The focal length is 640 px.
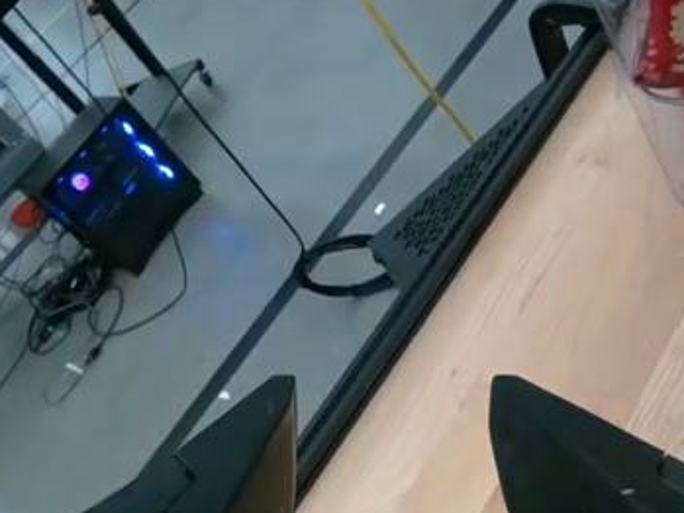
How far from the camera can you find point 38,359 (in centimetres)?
246.3

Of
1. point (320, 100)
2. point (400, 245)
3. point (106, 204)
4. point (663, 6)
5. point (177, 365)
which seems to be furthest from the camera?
point (320, 100)

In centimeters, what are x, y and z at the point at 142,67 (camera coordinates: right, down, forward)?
(-110.9, -104.5, 354.6)

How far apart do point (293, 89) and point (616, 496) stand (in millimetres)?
2879

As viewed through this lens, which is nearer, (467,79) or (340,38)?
(467,79)

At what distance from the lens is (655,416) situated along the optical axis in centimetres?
34.6

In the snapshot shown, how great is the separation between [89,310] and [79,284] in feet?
0.568

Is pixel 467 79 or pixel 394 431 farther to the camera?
pixel 467 79

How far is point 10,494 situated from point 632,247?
2185 mm

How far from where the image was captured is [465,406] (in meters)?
0.406

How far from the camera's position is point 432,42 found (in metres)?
2.487

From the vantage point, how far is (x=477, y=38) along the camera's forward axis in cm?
233.6

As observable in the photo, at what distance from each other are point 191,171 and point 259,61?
0.846 m

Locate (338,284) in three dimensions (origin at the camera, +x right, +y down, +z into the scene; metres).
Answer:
(-0.012, 0.083, 1.830)

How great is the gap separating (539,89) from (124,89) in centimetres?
337.3

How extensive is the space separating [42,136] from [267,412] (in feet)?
9.761

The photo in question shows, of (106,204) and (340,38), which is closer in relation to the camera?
(106,204)

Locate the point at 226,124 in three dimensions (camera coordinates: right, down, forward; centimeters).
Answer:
(-53.1, -60.3, 293.5)

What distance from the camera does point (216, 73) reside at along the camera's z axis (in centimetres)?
337.0

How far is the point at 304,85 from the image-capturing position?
2792 mm

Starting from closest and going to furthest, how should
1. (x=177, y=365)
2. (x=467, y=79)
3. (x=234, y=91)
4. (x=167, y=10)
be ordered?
(x=177, y=365) → (x=467, y=79) → (x=234, y=91) → (x=167, y=10)

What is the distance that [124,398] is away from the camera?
2042 millimetres

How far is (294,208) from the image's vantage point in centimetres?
223.7
